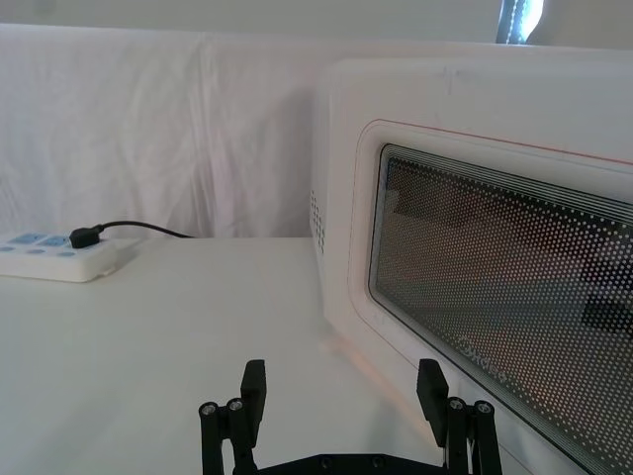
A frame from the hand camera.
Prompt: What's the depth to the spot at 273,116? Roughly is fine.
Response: Approximately 63 centimeters.

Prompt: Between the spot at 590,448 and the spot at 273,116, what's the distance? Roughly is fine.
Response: Approximately 57 centimeters.

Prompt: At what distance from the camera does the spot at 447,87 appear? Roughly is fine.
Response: Approximately 22 centimeters.

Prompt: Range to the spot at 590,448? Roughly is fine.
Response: Approximately 18 centimeters.

